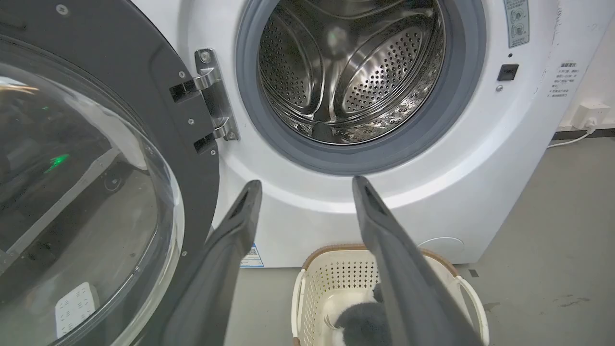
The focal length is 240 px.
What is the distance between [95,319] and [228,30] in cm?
39.3

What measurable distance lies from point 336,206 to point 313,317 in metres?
0.252

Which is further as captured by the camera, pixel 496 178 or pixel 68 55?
pixel 496 178

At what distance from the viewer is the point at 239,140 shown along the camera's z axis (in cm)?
40.4

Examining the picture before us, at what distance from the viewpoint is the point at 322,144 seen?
19.07 inches

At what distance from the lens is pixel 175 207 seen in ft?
0.805

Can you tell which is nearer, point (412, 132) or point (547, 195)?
point (412, 132)

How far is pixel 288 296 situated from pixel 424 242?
0.351m

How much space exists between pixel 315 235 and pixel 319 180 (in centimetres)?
14.3

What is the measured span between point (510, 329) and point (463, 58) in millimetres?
561

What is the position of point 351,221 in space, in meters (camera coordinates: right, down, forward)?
(0.097, 0.113, 0.482)

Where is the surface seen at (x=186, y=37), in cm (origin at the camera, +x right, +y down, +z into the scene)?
(-15.7, -17.1, 30.5)

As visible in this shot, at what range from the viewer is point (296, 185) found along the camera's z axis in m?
0.457

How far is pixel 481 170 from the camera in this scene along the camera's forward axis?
387mm

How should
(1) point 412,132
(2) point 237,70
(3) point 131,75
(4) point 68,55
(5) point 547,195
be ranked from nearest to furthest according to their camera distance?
(4) point 68,55, (3) point 131,75, (2) point 237,70, (1) point 412,132, (5) point 547,195

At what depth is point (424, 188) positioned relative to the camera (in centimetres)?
43.2

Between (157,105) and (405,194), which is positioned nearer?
(157,105)

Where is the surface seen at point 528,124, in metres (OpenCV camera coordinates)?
(0.332, -0.063, 0.332)

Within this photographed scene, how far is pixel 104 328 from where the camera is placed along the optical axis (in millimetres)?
253

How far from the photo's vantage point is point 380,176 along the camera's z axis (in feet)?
1.418

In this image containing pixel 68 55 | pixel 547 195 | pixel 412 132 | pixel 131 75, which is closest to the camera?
pixel 68 55

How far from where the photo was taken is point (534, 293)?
511mm

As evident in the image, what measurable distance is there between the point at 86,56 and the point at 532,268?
3.006 feet
